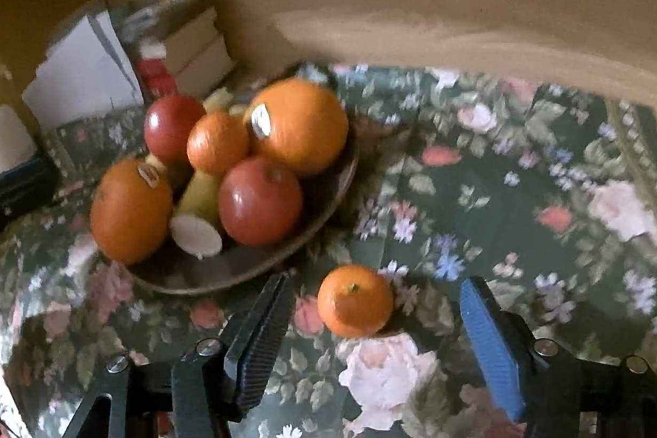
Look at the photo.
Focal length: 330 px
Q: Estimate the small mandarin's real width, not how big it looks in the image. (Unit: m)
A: roughly 0.035 meters
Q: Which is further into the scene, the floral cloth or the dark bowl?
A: the floral cloth
